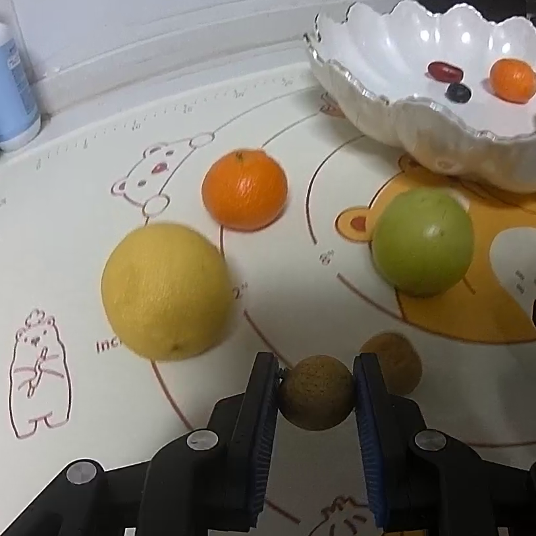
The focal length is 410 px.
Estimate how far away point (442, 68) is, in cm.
32.8
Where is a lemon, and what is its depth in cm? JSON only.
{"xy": [164, 282], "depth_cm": 13.7}
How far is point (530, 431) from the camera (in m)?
0.140
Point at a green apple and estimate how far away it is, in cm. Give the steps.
Location: (424, 234)
Edges: (422, 188), (422, 296)
Span in pixels = 296 - 188 = 108 px
Physical span ≈ 4.8 cm
Depth = focal length * physical span / span in pixels = 410 * 4.8 / 108 = 18.2 cm
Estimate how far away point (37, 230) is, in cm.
23.4
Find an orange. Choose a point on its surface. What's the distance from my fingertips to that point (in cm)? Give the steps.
Where the fingertips would meet: at (314, 367), depth ≈ 13.1 cm
Orange: at (245, 187), depth ≈ 20.2 cm
Forward = object depth - fingertip depth = 20.2 - 13.1 = 7.1 cm
Right of the fingertips ≈ -3.5 cm
Down from the fingertips ≈ -7.3 cm
Distance = sqrt(forward^2 + right^2 + down^2) = sqrt(7.1^2 + (-3.5)^2 + (-7.3)^2) = 10.8 cm
